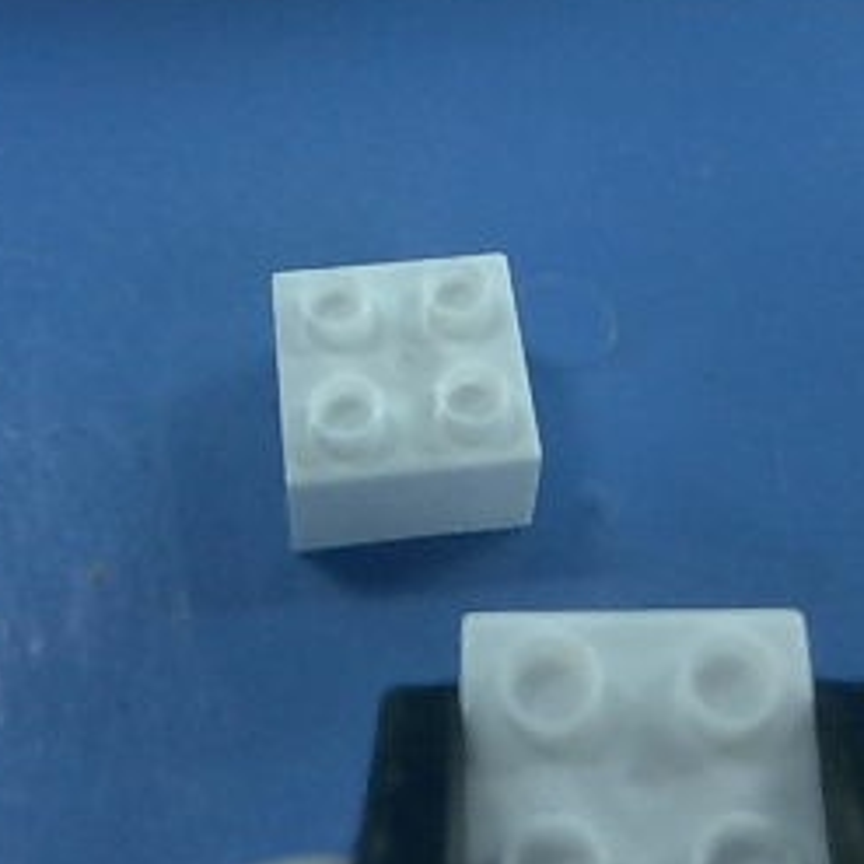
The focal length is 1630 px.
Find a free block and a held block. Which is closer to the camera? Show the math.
Free block: pixel (407, 397), depth ≈ 20.6 cm
Held block: pixel (645, 795), depth ≈ 14.3 cm
Compare the depths: 14.3 < 20.6
Closer: held block
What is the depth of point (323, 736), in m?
0.20
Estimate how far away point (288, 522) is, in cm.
20.8
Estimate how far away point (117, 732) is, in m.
0.20
